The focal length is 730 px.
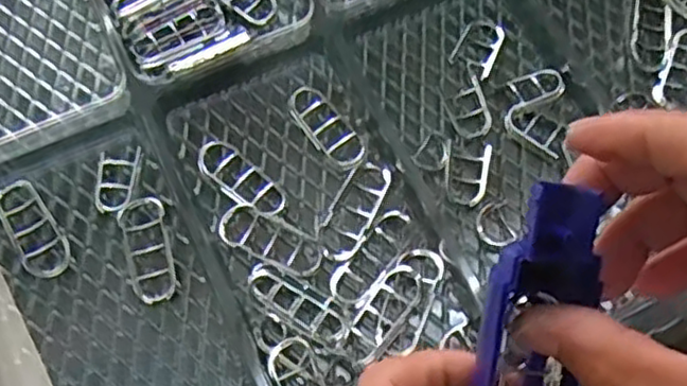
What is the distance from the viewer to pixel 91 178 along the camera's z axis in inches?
14.60

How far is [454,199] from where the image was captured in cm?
36.6

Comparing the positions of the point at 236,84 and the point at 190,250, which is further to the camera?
the point at 236,84

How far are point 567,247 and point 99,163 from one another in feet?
0.799

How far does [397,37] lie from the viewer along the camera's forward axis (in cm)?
40.4

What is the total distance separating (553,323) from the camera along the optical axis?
22.0cm

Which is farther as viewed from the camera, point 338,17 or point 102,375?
point 338,17

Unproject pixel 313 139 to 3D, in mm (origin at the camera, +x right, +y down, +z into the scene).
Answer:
(-16, -28, 376)

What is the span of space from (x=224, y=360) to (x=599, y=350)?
7.25 inches

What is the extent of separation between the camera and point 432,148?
0.384 metres

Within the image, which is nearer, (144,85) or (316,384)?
(316,384)

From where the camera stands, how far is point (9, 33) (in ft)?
1.319

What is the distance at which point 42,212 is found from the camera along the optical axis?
1.176ft

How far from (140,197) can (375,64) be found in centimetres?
14.3

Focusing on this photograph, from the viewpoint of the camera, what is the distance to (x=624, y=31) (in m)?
0.405

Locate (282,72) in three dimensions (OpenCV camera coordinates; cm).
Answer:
(-3.3, -6.5, 39.5)

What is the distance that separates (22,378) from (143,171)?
112 mm

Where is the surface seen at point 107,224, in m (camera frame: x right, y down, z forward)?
(-0.117, 0.016, 0.363)

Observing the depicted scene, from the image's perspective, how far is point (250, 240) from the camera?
0.358 m

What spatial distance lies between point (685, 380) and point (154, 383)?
0.229 m

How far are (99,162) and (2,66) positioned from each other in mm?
85
